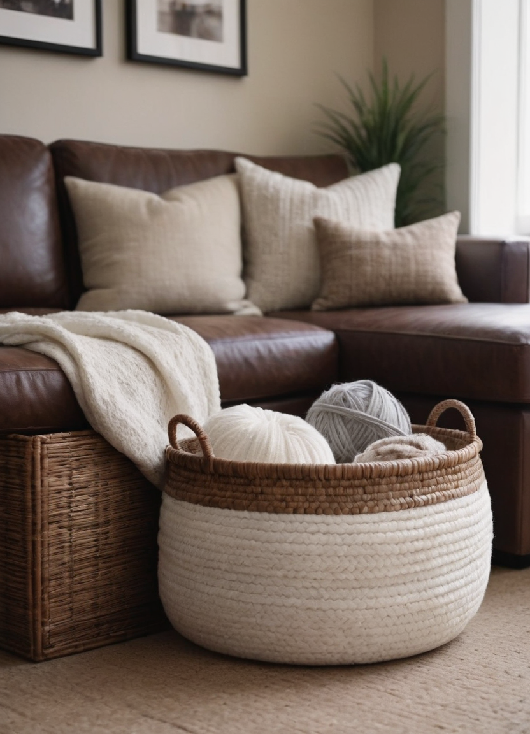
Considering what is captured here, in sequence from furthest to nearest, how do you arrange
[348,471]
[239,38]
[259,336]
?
1. [239,38]
2. [259,336]
3. [348,471]

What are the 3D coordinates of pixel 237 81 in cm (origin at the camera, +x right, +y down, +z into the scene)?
(-10, -101, 329)

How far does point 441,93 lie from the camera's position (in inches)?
135

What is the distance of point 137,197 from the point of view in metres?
2.51

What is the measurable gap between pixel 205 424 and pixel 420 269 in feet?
3.91

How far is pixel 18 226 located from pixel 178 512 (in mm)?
1125

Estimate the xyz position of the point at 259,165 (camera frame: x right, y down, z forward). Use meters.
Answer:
(-0.02, -0.63, 2.89)

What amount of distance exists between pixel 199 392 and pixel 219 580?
466 mm

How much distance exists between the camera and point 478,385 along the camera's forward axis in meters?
2.04

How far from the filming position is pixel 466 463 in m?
1.54

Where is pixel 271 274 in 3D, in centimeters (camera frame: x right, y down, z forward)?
(2, -27, 272)

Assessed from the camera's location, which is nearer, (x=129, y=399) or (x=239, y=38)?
(x=129, y=399)

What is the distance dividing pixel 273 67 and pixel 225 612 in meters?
2.43

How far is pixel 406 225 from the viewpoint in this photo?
11.4ft

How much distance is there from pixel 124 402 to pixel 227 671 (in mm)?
483

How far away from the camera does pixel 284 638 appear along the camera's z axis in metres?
1.42

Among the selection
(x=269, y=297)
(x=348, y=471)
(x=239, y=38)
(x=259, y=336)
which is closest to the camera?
(x=348, y=471)

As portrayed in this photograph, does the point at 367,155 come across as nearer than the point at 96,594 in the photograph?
No

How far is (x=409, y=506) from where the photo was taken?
1.45 m

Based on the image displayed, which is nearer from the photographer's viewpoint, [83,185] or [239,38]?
[83,185]

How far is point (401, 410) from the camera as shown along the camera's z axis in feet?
6.00

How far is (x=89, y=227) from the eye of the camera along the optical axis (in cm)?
247

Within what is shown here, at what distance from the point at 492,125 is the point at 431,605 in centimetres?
231
